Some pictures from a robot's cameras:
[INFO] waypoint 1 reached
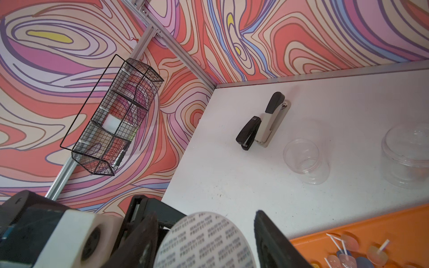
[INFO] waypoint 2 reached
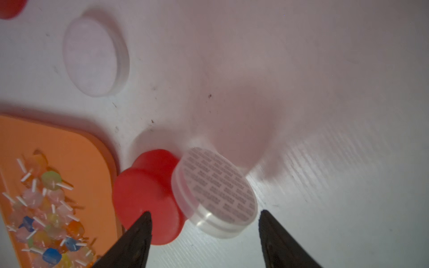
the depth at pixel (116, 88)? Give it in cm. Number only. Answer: 12.7
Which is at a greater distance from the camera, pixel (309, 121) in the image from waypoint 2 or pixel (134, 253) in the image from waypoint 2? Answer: pixel (309, 121) in the image from waypoint 2
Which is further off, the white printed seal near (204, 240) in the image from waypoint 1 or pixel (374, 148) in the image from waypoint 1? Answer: pixel (374, 148) in the image from waypoint 1
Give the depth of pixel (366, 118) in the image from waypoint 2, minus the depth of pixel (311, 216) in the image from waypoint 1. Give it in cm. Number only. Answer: -22.6
